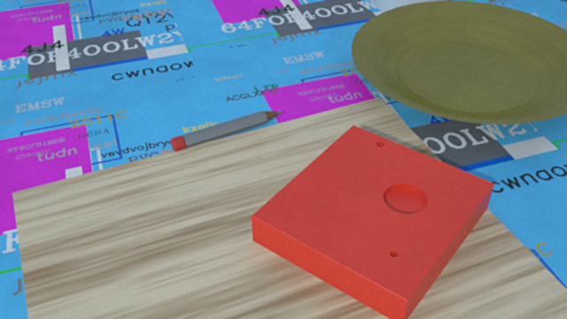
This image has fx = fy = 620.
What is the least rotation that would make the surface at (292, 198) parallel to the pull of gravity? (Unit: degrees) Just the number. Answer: 90
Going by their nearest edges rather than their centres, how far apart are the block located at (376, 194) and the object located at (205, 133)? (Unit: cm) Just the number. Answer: 6.3
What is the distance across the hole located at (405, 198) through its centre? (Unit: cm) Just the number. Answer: 2.6
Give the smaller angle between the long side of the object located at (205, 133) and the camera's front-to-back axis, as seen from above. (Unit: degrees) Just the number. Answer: 63
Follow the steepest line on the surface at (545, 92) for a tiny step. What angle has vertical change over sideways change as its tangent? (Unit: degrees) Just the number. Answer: 23
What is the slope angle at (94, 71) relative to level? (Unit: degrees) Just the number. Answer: 0
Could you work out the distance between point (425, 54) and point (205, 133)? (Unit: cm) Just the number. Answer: 21.1
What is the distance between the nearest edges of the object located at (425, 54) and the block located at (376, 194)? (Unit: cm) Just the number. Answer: 3.9
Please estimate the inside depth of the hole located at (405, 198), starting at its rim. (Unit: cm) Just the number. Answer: 0.5
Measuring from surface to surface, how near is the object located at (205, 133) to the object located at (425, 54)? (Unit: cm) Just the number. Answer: 6.7
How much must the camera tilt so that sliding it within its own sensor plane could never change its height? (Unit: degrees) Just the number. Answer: 50
